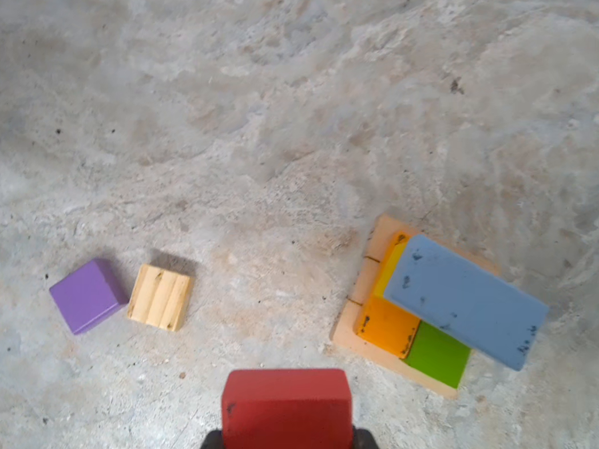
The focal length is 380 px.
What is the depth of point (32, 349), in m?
0.228
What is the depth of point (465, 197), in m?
0.240
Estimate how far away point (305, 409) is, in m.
0.086
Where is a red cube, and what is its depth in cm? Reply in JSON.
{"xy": [285, 408], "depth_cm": 8.6}
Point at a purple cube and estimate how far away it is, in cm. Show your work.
Pixel: (91, 296)
Edges: (75, 271), (103, 319)
Size in the image = sqrt((103 - 75)^2 + (319 - 271)^2) = 56 px
Physical size: about 3.0 cm
Depth = focal length * physical size / size in the image = 380 * 3.0 / 56 = 20.4 cm
